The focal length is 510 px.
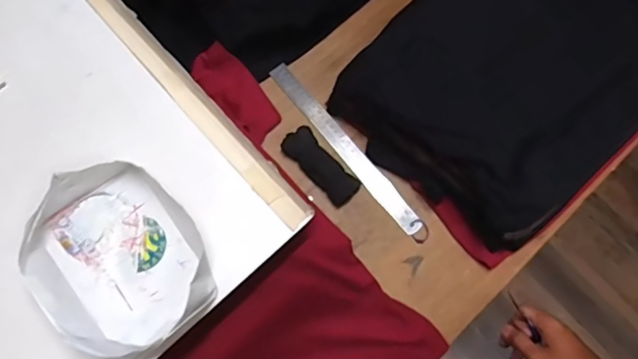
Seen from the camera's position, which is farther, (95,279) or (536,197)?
(536,197)

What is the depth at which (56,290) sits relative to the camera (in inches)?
20.02

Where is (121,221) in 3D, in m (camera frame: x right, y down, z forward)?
(-0.215, 0.046, 0.552)

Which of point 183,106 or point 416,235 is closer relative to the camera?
point 183,106

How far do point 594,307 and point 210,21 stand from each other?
1.364 metres

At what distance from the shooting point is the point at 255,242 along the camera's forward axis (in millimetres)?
556

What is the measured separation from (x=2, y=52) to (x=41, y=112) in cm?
9.6

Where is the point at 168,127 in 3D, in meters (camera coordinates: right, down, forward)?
(-0.174, -0.061, 0.586)

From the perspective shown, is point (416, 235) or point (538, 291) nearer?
point (416, 235)

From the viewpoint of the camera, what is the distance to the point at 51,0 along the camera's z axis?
2.049 ft

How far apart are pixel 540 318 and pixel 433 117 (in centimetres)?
28.4

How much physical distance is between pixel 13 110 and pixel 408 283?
54.4cm

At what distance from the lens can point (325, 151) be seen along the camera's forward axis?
2.459 feet

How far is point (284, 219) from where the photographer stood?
1.846ft

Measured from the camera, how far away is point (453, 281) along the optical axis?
71.1 cm

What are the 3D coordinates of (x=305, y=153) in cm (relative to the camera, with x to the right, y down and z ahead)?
(-2.1, -3.9, 74.8)

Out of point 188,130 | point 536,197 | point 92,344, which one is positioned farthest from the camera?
point 536,197

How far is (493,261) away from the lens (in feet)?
2.290

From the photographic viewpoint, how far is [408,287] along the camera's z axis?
2.318ft

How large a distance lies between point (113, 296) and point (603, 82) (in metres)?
0.679

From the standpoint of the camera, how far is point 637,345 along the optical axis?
144.7cm

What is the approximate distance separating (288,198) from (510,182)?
0.297 m

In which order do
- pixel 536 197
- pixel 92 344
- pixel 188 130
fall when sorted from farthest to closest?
pixel 536 197
pixel 188 130
pixel 92 344
